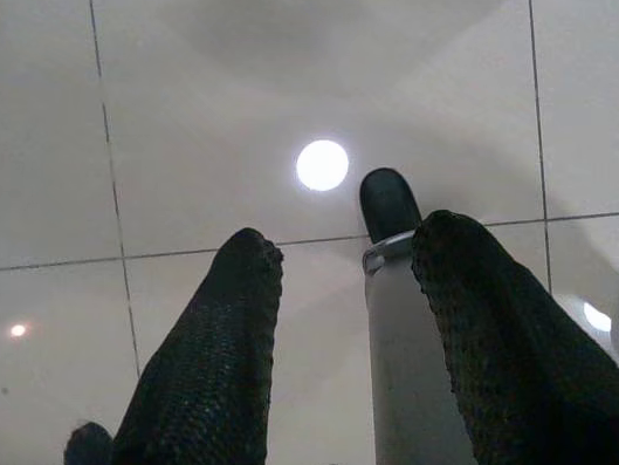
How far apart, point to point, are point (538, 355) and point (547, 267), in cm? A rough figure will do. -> About 64 centimeters.
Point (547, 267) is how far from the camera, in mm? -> About 634 millimeters.
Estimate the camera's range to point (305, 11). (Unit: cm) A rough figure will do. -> About 61 centimeters.
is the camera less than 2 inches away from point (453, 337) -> No.
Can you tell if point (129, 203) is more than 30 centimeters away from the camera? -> Yes.
